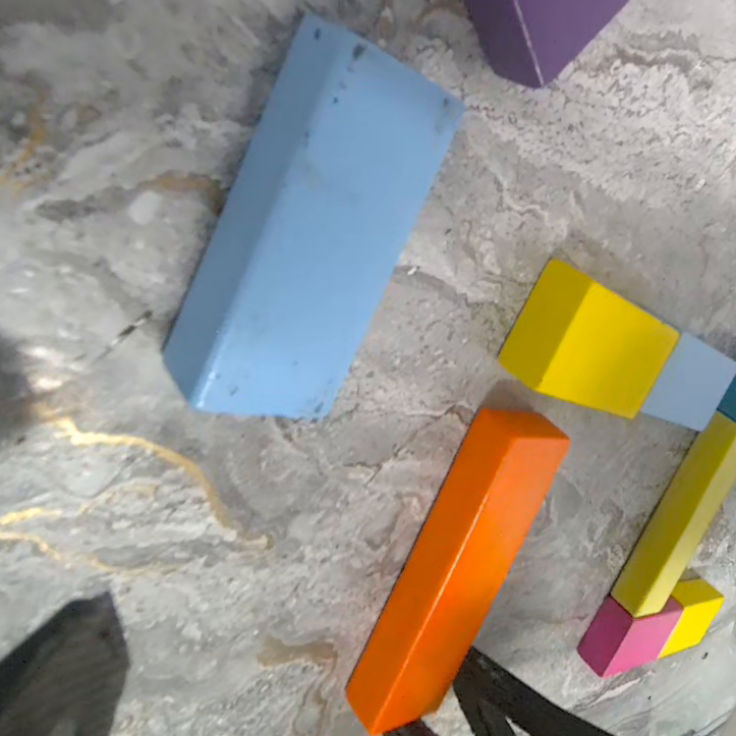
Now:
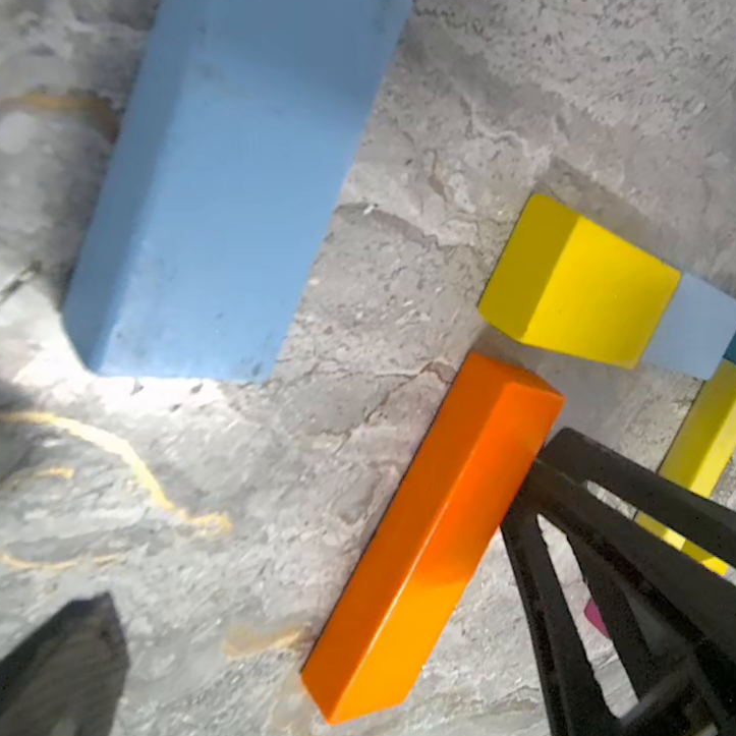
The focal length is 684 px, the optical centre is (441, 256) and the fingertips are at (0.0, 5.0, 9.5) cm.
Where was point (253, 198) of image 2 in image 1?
[330, 266]
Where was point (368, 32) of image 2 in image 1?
[429, 133]
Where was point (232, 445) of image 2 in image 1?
[283, 472]
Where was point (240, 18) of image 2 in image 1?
[337, 128]
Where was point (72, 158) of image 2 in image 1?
[185, 227]
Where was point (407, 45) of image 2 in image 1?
[455, 136]
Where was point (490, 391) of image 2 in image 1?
[506, 433]
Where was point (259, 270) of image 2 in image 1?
[328, 324]
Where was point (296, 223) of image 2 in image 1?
[361, 288]
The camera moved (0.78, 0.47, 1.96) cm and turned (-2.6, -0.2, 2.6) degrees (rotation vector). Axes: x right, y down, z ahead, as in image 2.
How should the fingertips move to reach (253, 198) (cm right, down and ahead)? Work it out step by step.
Match in image 1: (330, 266)
Lens distortion: small
With the camera's turn undone = (330, 266) rotated by (2.6, 0.2, -2.6) degrees = (332, 240)
Shift in x = 332 - 253 = 79 px
Pixels from centre = 332 - 441 = -109 px
Depth = (focal length × move right - pixels from centre × move ahead) / shift = (684 × 0.78 - (-109) × 1.96) / 79 = (533.52 - (-213.64)) / 79 = 747.16 / 79 = 9.5 cm
Right of the camera = (x - centre x) × depth / focal length = (253 - 441) × 9.5 / 684 = -2.6 cm
Down from the camera = (y - centre y) × depth / focal length = (198 - 256) × 9.5 / 684 = -0.8 cm
From the fingertips = (right, down, depth) - fingertips = (-2.6, -0.8, 9.5) - (0.0, 5.0, 9.5) = (-2.6, -5.8, 0.0) cm
Between the fingers? no
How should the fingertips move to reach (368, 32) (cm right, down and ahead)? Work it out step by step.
Match in image 1: (429, 133)
Lens distortion: small
With the camera's turn undone = (429, 133) rotated by (2.6, 0.2, -2.6) degrees = (425, 101)
Shift in y = 101 - 32 = 69 px
Pixels from centre = 101 - 256 = -155 px
Depth = (focal length × move down - pixels from centre × move ahead) / shift = (684 × 0.47 - (-155) × 1.96) / 69 = (321.48 - (-303.8)) / 69 = 625.28 / 69 = 9.1 cm
Right of the camera ≈ -1.0 cm
Down from the camera ≈ -2.8 cm
From the fingertips = (right, down, depth) - fingertips = (-1.0, -2.8, 9.1) - (0.0, 5.0, 9.5) = (-1.0, -7.8, -0.4) cm
Between the fingers? no
